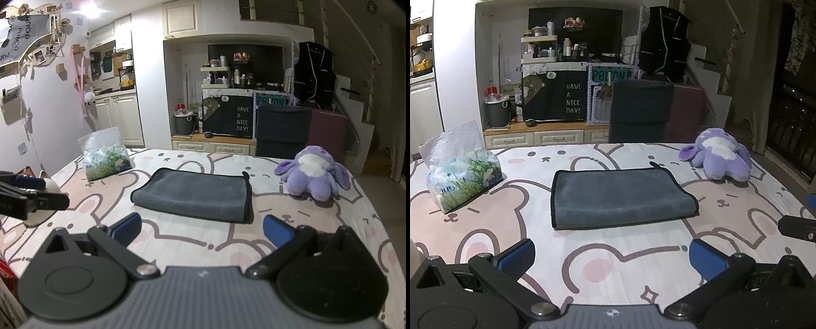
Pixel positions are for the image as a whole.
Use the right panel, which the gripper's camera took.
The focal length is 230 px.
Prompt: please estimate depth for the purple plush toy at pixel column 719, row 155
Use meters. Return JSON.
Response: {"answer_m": 0.610}

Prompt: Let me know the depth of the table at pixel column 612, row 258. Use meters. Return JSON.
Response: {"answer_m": 0.368}

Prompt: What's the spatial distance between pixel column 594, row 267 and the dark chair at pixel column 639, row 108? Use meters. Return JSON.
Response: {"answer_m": 1.121}

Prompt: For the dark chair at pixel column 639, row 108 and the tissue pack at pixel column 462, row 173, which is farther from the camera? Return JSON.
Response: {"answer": "dark chair"}

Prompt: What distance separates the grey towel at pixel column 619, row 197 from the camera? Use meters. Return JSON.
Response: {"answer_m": 0.495}

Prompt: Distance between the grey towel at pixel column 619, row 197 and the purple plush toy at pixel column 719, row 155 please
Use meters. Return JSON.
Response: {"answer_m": 0.324}

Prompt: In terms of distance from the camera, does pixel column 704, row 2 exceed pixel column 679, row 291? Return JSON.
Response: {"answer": true}

